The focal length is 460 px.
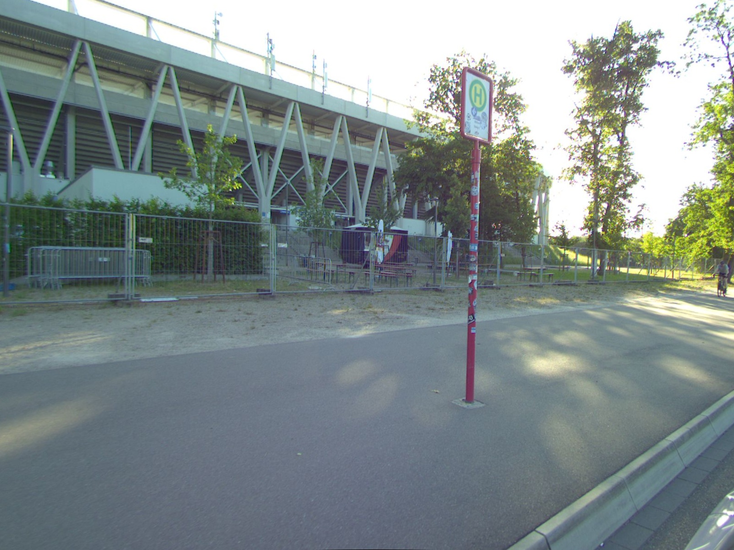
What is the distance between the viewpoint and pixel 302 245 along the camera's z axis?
5205 centimetres

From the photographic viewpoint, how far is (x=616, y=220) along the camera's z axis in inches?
1390

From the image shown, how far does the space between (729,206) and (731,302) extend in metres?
24.8

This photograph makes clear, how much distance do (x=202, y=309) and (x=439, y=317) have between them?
5.09 m

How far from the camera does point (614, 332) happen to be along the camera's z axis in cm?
876

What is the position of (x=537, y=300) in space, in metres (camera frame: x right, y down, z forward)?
(5.43, 0.79, 14.39)

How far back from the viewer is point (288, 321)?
8.43 metres

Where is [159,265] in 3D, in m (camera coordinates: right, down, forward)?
(-7.35, -0.34, 16.29)

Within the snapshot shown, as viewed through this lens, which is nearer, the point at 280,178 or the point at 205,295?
the point at 205,295

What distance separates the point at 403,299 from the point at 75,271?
9.49 meters

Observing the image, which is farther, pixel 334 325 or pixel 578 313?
pixel 578 313

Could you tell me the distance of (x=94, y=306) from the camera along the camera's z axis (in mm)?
9612

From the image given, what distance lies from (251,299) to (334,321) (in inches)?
147

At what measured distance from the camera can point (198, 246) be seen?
15.4 meters

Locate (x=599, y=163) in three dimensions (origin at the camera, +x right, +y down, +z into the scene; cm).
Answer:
(1725, -793, 3332)

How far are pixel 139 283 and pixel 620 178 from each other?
129 ft

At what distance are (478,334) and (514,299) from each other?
6.76m

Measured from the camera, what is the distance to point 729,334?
891 cm

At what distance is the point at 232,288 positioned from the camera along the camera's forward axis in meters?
14.1

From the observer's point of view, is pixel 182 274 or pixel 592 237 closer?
pixel 182 274

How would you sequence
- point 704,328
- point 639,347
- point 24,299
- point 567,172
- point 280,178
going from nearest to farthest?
point 639,347
point 704,328
point 24,299
point 567,172
point 280,178

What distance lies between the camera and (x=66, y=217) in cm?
1497

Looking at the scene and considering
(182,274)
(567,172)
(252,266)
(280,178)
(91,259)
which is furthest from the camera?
(280,178)
